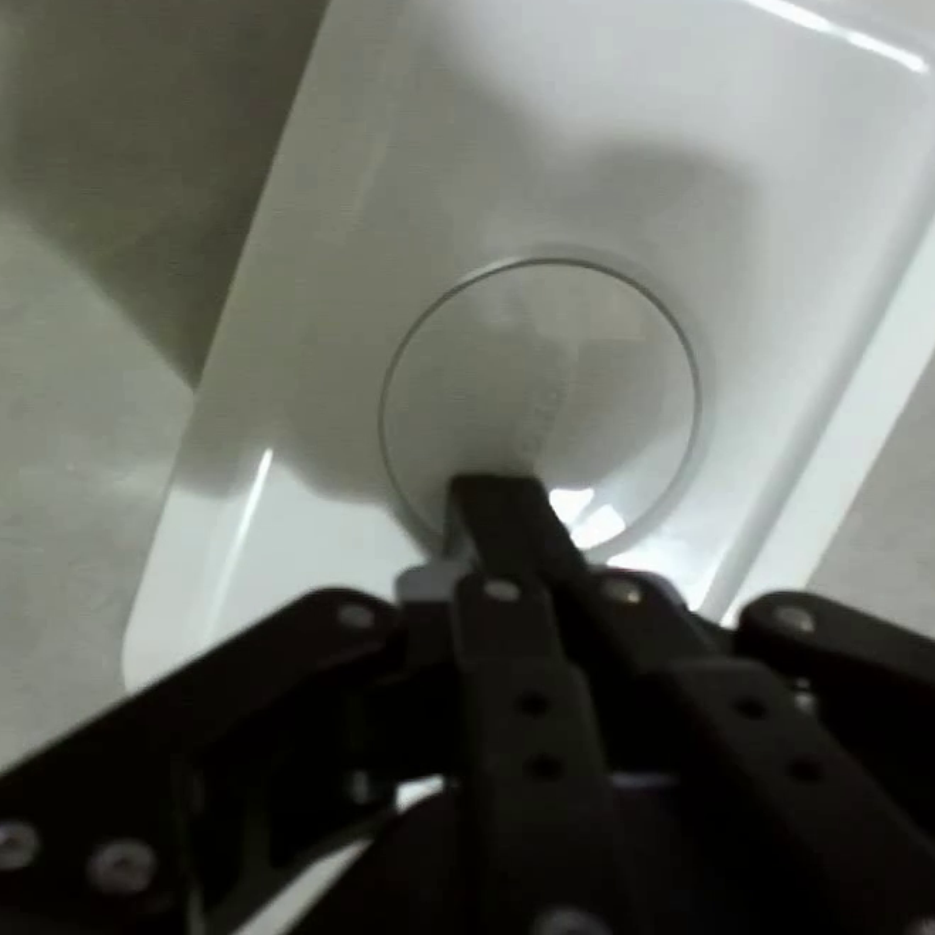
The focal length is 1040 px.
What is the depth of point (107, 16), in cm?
29.6
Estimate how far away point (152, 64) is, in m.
0.300
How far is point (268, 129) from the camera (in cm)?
30.6
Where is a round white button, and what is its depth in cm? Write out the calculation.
Position in the image: (541, 376)
Edge pixels: (387, 382), (693, 421)
Apparent size = √((693 − 387)² + (421 − 382)²) = 308 px
Physical size ≈ 5.5 cm
Depth = focal length × physical size ÷ apparent size = 1040 × 5.5 ÷ 308 = 18.6 cm
